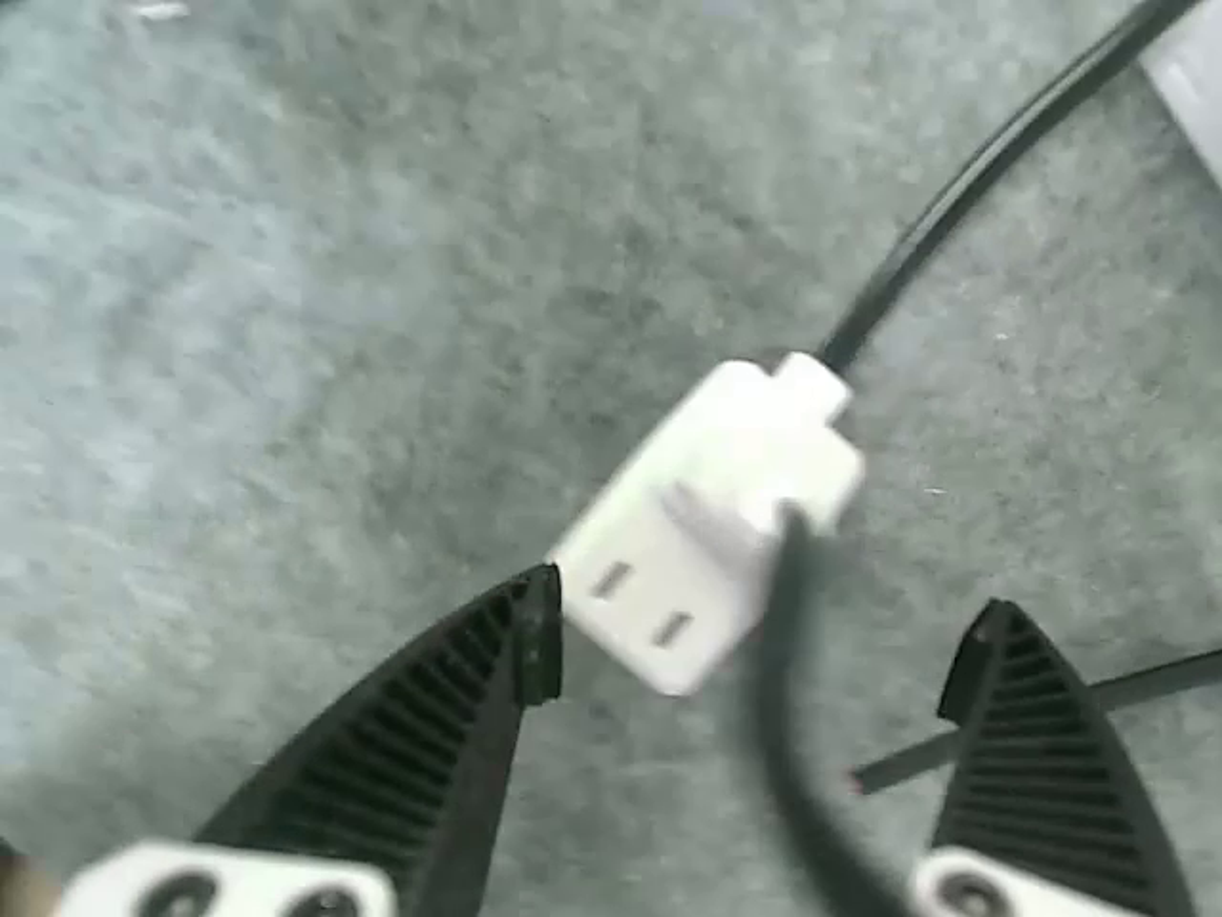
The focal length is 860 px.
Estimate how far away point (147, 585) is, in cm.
16.1
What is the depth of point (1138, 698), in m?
0.15
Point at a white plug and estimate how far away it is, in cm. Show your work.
Pixel: (663, 558)
Edges: (640, 446), (770, 553)
Span in pixels = √((770 - 640)² + (553 - 446)²) = 168 px
Actual span ≈ 2.7 cm
Distance from the camera = focal length × actual span / span in pixels = 860 × 2.7 / 168 = 13.8 cm
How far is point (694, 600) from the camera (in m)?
0.14
